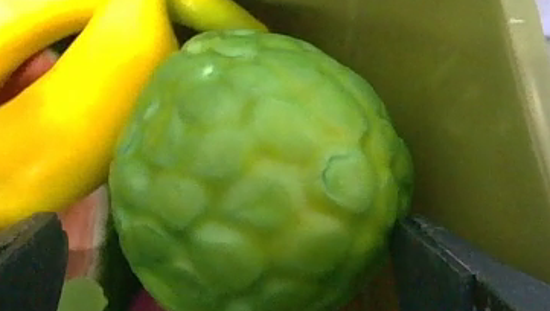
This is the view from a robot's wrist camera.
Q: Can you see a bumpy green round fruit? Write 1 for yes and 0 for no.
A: 1
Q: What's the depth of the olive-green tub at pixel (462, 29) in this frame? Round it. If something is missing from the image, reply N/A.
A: Approx. 6 inches.
